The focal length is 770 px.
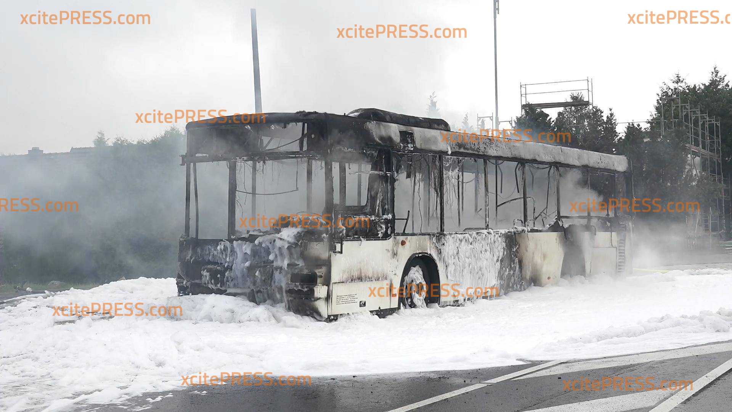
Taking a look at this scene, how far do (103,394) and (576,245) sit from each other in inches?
467

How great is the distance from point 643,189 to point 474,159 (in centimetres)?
2690

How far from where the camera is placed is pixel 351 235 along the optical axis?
10.7m

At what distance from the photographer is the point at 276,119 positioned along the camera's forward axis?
10.8 m

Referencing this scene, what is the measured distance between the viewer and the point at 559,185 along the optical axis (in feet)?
51.6

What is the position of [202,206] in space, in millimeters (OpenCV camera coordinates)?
(-2491, 9, 11758)

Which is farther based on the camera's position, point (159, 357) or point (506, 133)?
point (506, 133)

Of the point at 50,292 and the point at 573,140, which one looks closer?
the point at 50,292

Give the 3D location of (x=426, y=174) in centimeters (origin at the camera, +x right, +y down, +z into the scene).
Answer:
(96, -49, 1228)

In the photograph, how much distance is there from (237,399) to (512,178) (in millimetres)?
9200

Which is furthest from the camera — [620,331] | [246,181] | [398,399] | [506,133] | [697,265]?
[697,265]

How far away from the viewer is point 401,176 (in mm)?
11750

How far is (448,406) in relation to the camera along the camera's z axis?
598 centimetres

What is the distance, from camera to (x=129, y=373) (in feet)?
23.6

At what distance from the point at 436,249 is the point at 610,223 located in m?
7.00

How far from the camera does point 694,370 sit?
730cm

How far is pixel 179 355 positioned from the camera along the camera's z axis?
7.80 meters

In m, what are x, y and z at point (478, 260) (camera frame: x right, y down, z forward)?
(1.94, 0.94, 13.35)

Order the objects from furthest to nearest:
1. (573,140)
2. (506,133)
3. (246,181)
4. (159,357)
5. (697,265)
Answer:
1. (573,140)
2. (697,265)
3. (506,133)
4. (246,181)
5. (159,357)

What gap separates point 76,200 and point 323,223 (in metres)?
23.8

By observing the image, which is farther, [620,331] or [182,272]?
[182,272]

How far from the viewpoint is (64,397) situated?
20.7 feet

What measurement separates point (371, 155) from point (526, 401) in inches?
224
